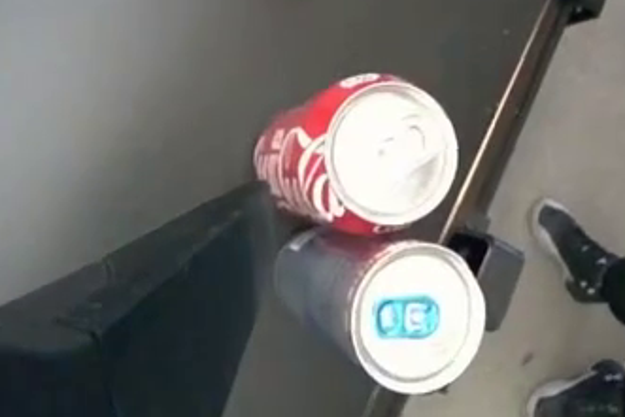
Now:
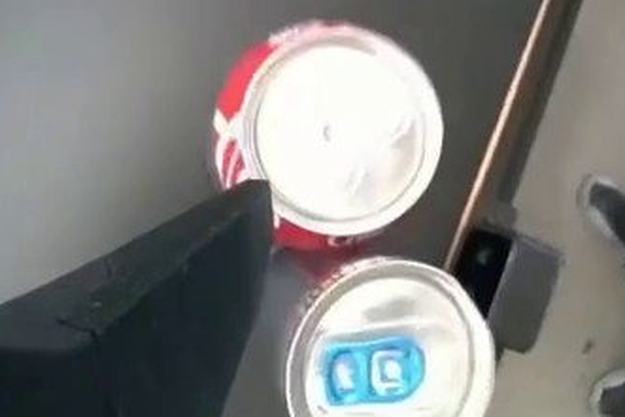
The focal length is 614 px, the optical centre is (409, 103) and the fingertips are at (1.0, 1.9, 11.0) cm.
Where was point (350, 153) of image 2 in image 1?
[395, 168]
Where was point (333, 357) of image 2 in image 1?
[381, 306]
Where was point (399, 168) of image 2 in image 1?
[425, 182]
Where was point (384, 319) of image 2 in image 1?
[414, 283]
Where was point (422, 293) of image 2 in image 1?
[440, 267]
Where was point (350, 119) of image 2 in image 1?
[397, 145]
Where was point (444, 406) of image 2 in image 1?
[450, 344]
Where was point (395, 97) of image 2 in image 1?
[428, 133]
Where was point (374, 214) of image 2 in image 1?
[406, 212]
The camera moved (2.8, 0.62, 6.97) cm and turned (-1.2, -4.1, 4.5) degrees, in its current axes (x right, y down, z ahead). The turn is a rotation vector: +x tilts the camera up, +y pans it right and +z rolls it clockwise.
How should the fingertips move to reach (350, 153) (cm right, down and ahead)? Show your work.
Match in image 1: (395, 168)
Lens distortion: small
Corrected for the turn = (395, 168) rotated by (1.2, 4.1, -4.5) degrees = (444, 154)
Disparity in x = 444 - 350 = 94 px
Pixels from centre = 444 - 409 = 35 px
Depth = (focal length · move right - pixels from centre · move ahead) / disparity = (614 · 2.8 - 35 · 6.97) / 94 = (1719.2 - 243.95) / 94 = 1475.25 / 94 = 15.7 cm
Right of the camera = (x - centre x) · depth / focal length = (350 - 409) · 15.7 / 614 = -1.5 cm
Down from the camera = (y - centre y) · depth / focal length = (153 - 103) · 15.7 / 614 = 1.3 cm
Offset = (right, down, depth) - fingertips = (-1.5, 1.3, 15.7) - (1.0, 1.9, 11.0) = (-2.5, -0.6, 4.7) cm
Between the fingers? no
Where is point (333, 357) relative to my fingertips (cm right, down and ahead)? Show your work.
Match in image 1: (381, 306)
Lens distortion: small
Corrected for the turn = (381, 306) rotated by (1.2, 4.1, -4.5) degrees = (440, 292)
Disparity in x = 440 - 333 = 107 px
Pixels from centre = 440 - 409 = 31 px
Depth = (focal length · move right - pixels from centre · move ahead) / disparity = (614 · 2.8 - 31 · 6.97) / 107 = (1719.2 - 216.07) / 107 = 1503.13 / 107 = 14.0 cm
Right of the camera = (x - centre x) · depth / focal length = (333 - 409) · 14.0 / 614 = -1.7 cm
Down from the camera = (y - centre y) · depth / focal length = (357 - 103) · 14.0 / 614 = 5.8 cm
Offset = (right, down, depth) - fingertips = (-1.7, 5.8, 14.0) - (1.0, 1.9, 11.0) = (-2.7, 3.9, 3.0) cm
Between the fingers? no
